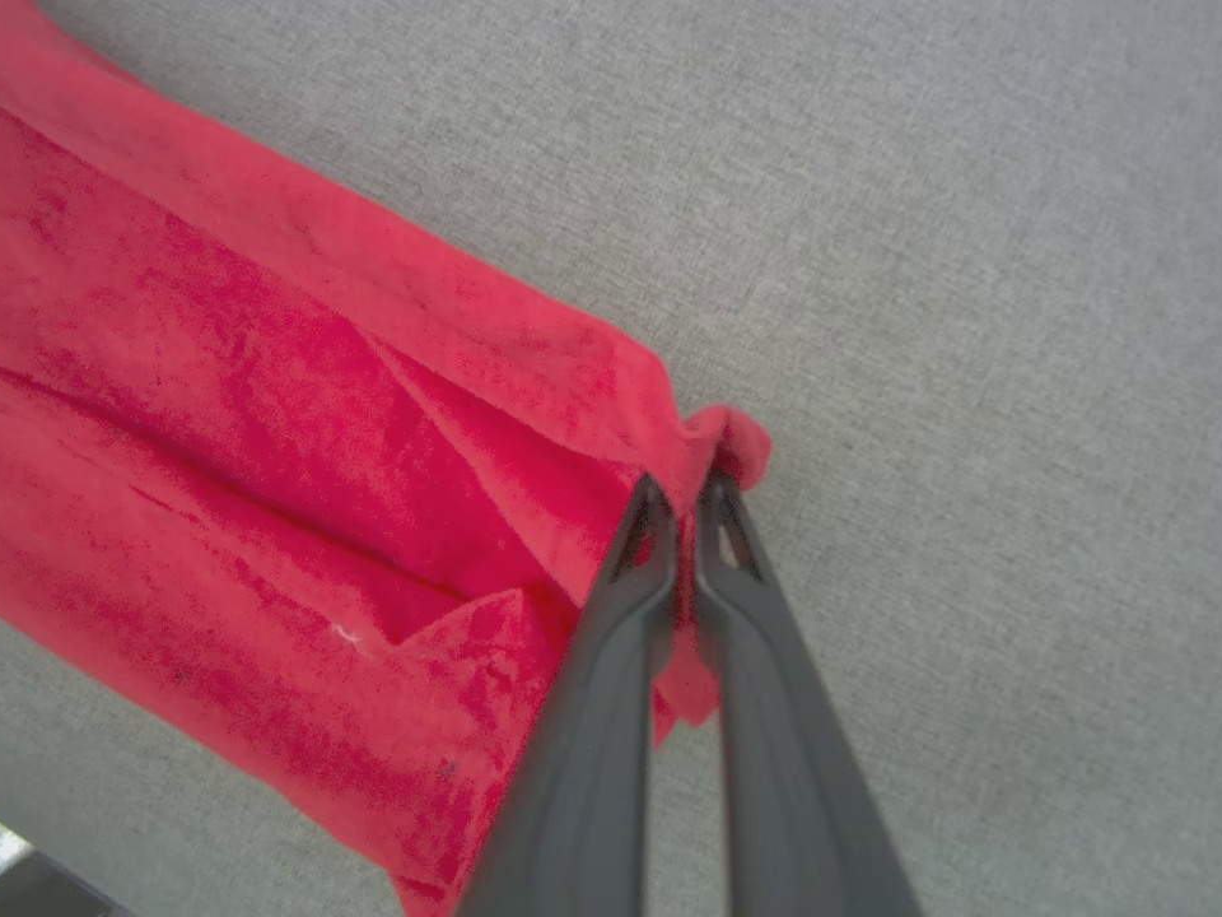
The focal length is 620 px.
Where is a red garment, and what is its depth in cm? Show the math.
Position in the image: (262, 447)
Edge pixels: (29, 634), (344, 191)
Size in pixels = sqrt((344 - 29)^2 + (634 - 191)^2) = 544 px
Real size ≈ 15.0 cm
Distance from the camera = focal length * real size / size in pixels = 620 * 15.0 / 544 = 17.1 cm
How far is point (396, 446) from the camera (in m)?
0.172
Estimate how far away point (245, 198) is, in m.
0.166
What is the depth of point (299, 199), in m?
0.163
